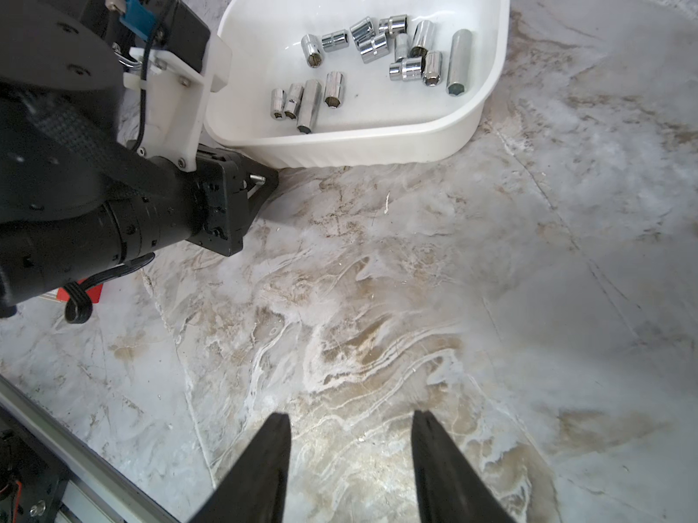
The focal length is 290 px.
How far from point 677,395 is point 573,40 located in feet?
0.804

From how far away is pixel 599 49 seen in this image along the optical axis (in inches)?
8.73

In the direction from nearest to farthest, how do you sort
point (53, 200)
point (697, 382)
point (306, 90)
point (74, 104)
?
1. point (74, 104)
2. point (53, 200)
3. point (697, 382)
4. point (306, 90)

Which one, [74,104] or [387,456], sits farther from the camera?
[387,456]

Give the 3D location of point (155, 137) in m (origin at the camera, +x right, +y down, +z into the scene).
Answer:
(-0.125, -0.075, 0.192)

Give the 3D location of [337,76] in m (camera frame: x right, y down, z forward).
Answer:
(-0.011, -0.170, 0.288)

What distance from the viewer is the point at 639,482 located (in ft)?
0.564

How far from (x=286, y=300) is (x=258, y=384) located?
7.5 centimetres

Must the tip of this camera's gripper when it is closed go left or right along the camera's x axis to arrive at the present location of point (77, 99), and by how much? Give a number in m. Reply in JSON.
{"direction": "left", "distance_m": 0.099}

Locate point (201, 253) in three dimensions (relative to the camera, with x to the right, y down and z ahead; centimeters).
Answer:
(-16.1, -0.9, 32.3)

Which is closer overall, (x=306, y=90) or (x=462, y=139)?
(x=462, y=139)

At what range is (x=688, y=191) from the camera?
0.617ft

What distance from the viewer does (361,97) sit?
0.938 feet

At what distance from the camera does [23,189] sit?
0.118 meters

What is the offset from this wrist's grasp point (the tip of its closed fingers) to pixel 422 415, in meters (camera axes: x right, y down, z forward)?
(0.022, -0.003, 0.001)

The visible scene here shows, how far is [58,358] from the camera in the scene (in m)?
0.373

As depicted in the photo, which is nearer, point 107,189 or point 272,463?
point 272,463

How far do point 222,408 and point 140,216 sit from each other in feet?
0.612

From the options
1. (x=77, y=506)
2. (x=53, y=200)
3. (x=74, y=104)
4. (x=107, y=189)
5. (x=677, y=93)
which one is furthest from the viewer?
(x=77, y=506)

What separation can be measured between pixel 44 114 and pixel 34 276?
75 mm

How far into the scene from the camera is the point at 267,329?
276 mm

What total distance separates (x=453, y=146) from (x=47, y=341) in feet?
1.748

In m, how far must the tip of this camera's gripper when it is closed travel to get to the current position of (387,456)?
0.155

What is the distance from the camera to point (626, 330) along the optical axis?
0.611 ft

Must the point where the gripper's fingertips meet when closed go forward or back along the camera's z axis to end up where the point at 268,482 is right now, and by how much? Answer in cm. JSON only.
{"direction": "back", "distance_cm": 2.1}

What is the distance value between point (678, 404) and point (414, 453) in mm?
191

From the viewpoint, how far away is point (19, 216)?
4.92 inches
